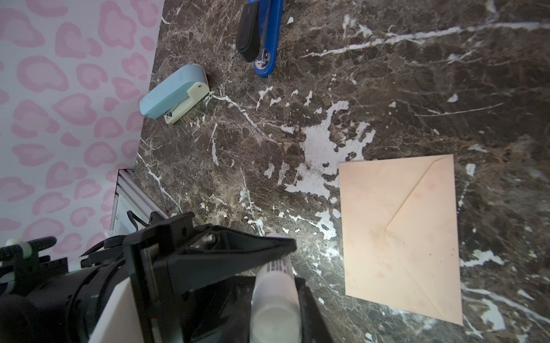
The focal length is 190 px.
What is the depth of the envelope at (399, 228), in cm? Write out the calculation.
Physical size ≈ 16.1 cm
Opposite edges: (396, 159), (404, 310)
Size in pixels = √((404 − 396)² + (310 − 159)²) = 151 px
Distance = focal length × physical size ÷ size in pixels = 190 × 16.1 ÷ 151 = 20.3 cm
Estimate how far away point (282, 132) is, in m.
0.296
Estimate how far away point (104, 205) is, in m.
0.587
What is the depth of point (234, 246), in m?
0.159
